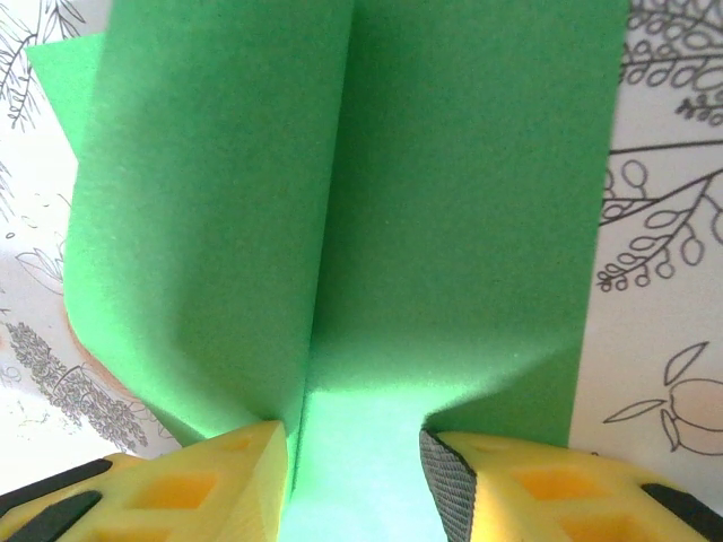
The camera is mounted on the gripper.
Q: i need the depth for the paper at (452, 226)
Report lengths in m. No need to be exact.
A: 0.06 meters
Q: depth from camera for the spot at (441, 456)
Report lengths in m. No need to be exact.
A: 0.08 meters
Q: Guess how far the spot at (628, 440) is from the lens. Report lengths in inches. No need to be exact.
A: 3 inches
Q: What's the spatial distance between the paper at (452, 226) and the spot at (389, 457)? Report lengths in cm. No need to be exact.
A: 6 centimeters
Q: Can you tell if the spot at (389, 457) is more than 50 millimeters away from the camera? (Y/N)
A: Y
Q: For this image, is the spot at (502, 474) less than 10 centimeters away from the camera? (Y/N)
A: Y
